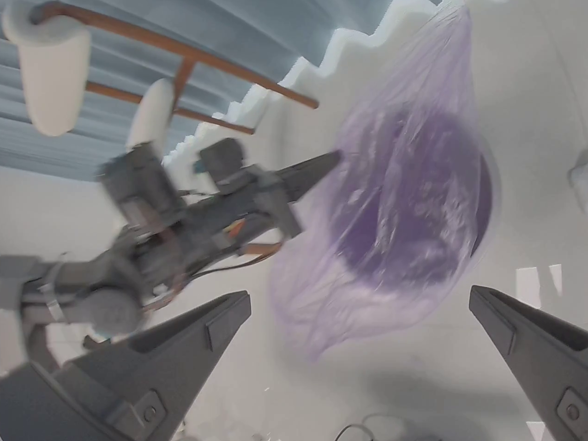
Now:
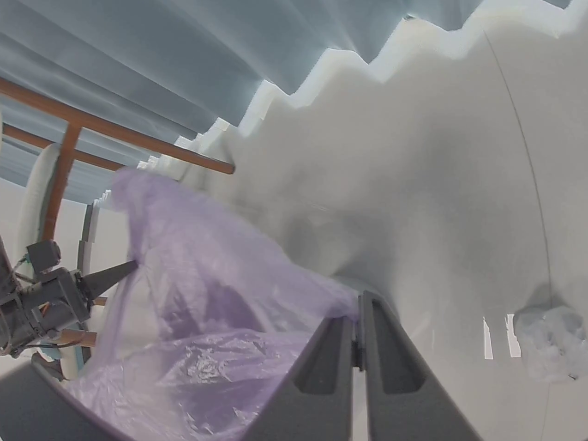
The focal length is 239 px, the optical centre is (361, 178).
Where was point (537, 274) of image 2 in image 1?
[580, 141]
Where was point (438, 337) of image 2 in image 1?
[516, 195]
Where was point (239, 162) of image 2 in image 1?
[321, 98]
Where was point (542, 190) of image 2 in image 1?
[574, 85]
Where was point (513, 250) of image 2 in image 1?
[560, 125]
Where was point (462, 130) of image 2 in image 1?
[514, 49]
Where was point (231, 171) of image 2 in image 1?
[316, 106]
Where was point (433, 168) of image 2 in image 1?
[496, 76]
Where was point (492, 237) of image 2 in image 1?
[545, 117]
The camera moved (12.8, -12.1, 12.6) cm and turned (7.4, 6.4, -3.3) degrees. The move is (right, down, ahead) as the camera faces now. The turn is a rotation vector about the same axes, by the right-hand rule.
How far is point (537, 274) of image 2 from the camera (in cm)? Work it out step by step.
Same point in image 1: (580, 141)
Lens distortion: too large to triangulate
Depth ≈ 24.8 cm
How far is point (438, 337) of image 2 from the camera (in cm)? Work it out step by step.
Same point in image 1: (516, 195)
Lens distortion: too large to triangulate
Depth ≈ 28.3 cm
